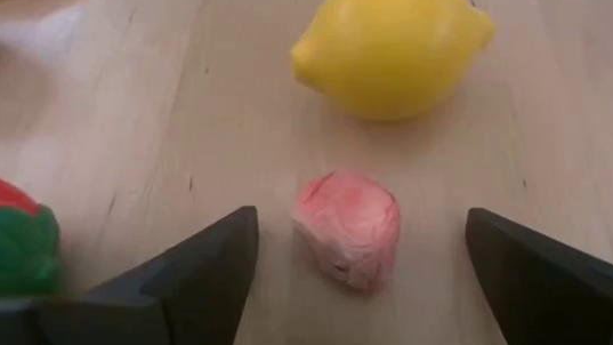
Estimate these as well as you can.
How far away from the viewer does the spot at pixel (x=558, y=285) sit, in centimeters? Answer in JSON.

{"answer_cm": 6.7}

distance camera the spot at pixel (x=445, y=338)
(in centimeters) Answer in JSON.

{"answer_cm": 9.8}

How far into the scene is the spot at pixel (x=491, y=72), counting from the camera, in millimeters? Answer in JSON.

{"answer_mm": 133}

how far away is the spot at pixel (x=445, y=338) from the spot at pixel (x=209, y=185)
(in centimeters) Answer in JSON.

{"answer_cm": 8.3}

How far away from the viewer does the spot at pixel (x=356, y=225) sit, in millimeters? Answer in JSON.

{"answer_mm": 88}

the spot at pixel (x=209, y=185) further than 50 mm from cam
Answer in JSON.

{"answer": true}

